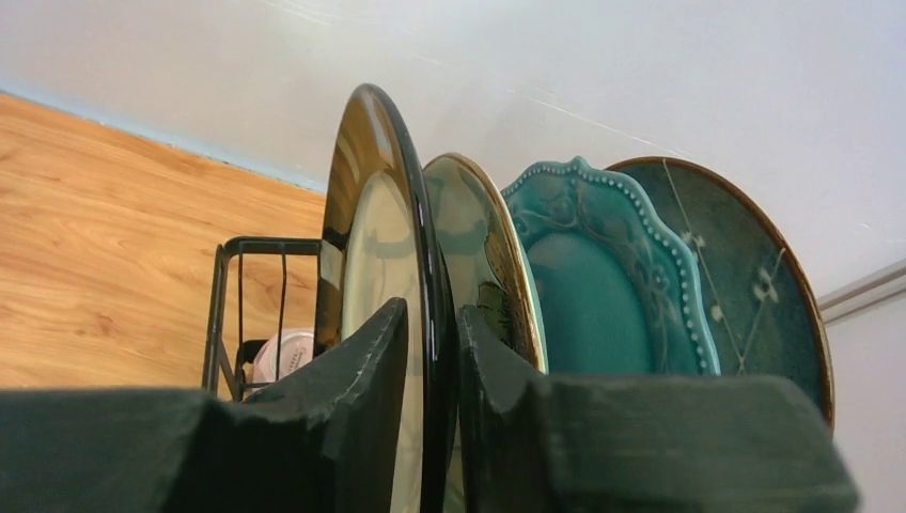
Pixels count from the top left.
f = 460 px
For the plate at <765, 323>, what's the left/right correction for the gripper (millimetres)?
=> 127 right
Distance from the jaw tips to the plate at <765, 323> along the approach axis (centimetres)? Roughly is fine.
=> 1
